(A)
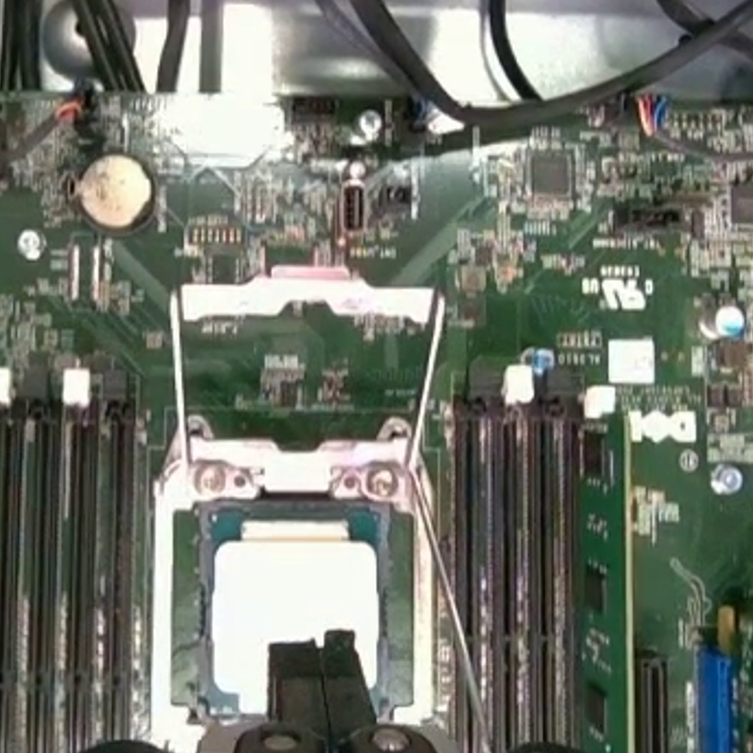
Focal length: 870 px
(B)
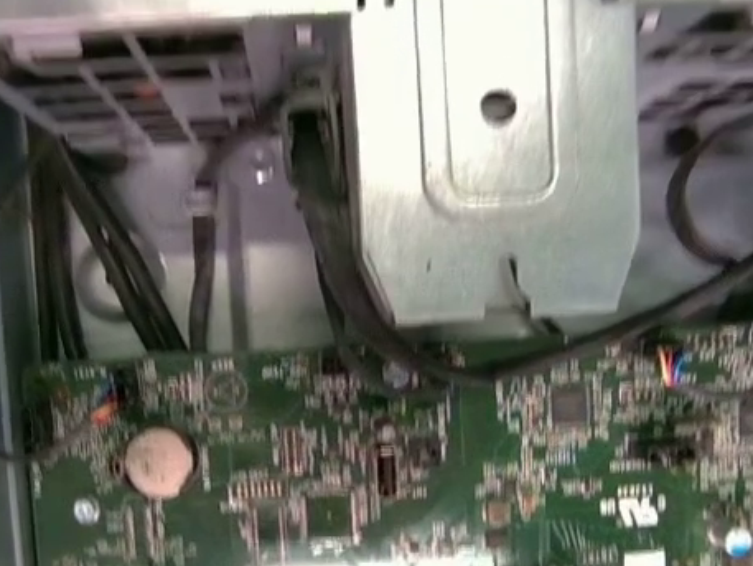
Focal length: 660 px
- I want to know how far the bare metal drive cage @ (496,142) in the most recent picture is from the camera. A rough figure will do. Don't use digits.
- eleven centimetres
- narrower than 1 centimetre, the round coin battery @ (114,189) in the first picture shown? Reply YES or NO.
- NO
